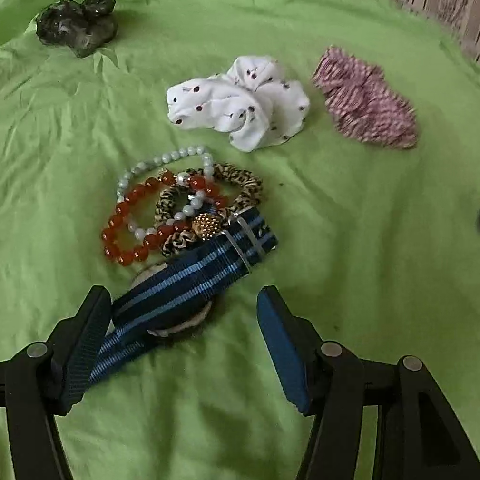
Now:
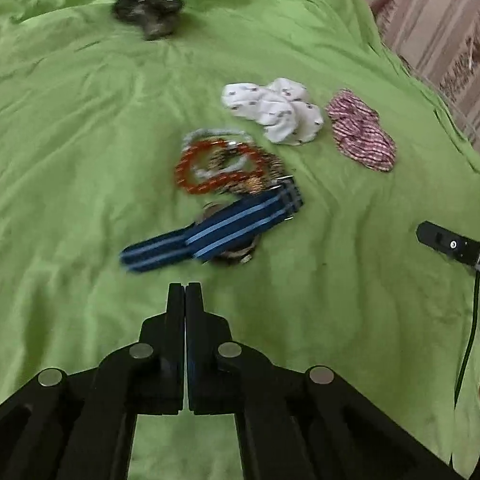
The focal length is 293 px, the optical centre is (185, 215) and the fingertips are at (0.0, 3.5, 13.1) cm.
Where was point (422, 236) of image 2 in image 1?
out of view
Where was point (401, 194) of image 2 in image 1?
[434, 173]
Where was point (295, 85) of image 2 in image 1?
[261, 62]
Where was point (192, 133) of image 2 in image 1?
[130, 172]
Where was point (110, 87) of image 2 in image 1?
[35, 135]
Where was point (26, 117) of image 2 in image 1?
out of view
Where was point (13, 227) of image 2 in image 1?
out of view
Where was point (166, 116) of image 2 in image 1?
[96, 157]
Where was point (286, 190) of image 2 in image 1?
[240, 233]
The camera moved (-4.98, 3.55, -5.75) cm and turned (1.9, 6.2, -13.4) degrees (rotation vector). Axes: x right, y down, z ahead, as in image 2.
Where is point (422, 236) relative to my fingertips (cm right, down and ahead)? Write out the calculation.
Match in image 1: out of view, so can't triangulate
Depth ≈ 18.3 cm
Right of the camera ≈ 19.7 cm
Down from the camera ≈ 1.7 cm
Offset = (right, down, depth) - fingertips = (19.7, 1.7, 18.3) - (0.0, 3.5, 13.1) = (19.7, -1.8, 5.2) cm
Between the fingers? no
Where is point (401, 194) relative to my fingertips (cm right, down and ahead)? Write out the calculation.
Match in image 1: (434, 173)
Lens distortion: too large to triangulate
Depth ≈ 23.4 cm
Right of the camera ≈ 21.6 cm
Down from the camera ≈ -2.1 cm
Offset = (right, down, depth) - fingertips = (21.6, -2.1, 23.4) - (0.0, 3.5, 13.1) = (21.6, -5.6, 10.3) cm
Between the fingers? no
